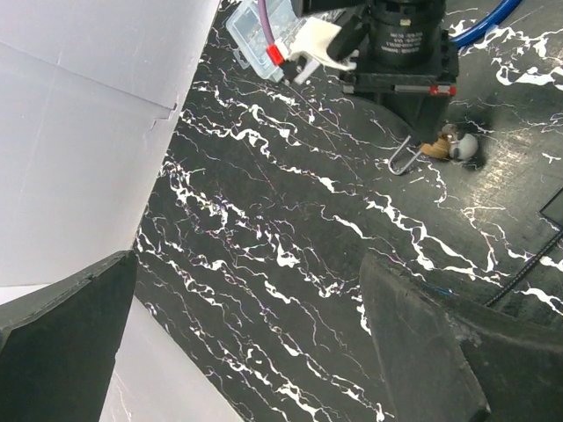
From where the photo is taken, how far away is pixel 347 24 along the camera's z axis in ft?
1.099

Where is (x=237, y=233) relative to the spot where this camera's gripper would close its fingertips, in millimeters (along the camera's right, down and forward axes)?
(-59, 17, 468)

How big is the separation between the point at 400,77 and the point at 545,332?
0.291 metres

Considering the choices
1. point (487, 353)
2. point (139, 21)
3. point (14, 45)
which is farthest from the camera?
point (139, 21)

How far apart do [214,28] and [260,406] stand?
0.645 metres

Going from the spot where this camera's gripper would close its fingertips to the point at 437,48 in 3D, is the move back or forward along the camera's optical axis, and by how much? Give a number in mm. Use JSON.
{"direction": "forward", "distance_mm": 193}

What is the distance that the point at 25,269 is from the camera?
25.81 inches

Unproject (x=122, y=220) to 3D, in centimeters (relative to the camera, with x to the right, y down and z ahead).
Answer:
(-33.1, 1.9, 76.7)

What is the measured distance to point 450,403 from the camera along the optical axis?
84mm

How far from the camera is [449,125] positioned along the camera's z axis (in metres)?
0.444

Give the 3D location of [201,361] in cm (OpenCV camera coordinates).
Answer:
(-13.9, 26.0, 64.2)

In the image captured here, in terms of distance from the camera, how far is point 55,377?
85 millimetres

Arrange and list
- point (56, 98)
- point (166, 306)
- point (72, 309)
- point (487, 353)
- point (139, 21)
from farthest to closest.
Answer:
1. point (166, 306)
2. point (139, 21)
3. point (56, 98)
4. point (72, 309)
5. point (487, 353)

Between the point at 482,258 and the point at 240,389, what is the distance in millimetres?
397

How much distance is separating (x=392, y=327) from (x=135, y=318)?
0.714 m

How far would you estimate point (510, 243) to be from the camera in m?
0.405

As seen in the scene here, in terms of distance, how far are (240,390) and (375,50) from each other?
1.680 feet

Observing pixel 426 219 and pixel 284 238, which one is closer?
pixel 426 219

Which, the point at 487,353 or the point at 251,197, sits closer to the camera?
the point at 487,353

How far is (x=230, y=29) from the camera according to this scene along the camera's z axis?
1.988 feet

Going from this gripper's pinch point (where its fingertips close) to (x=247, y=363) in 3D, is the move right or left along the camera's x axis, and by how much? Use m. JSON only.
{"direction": "left", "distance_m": 0.039}

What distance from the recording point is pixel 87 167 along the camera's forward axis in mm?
661

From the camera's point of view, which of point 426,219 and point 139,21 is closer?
point 426,219

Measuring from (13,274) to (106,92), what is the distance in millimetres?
368

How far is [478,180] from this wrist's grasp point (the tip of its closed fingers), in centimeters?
36.1

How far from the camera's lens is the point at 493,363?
0.070m

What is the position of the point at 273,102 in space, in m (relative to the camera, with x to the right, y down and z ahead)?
(-0.014, -0.169, 0.595)
